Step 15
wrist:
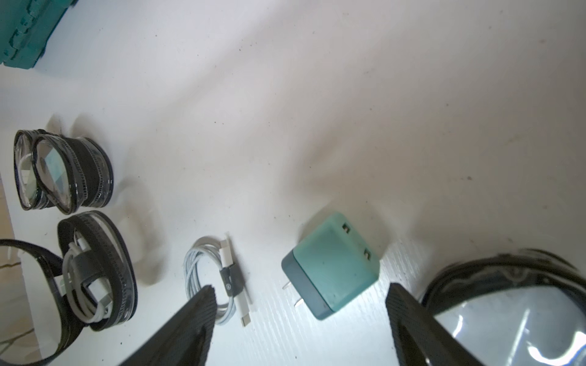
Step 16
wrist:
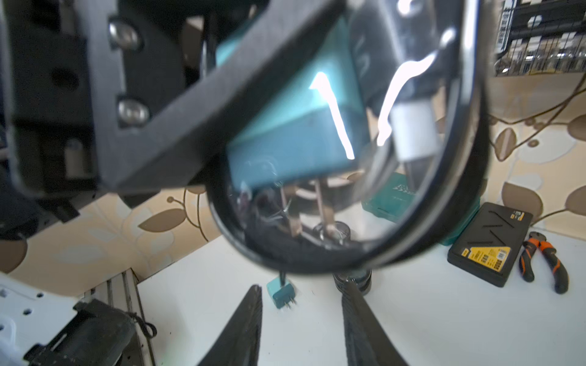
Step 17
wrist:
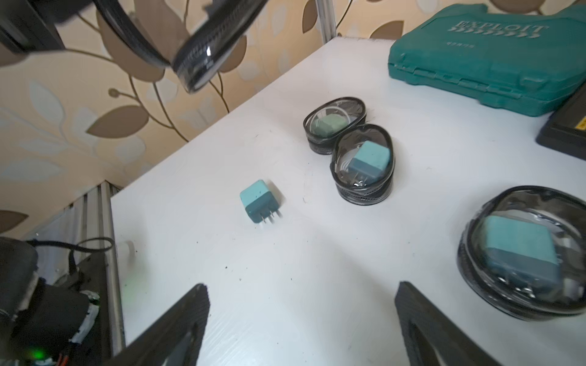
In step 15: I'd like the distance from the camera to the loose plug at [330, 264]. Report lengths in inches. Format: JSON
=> {"value_in": 4.7}
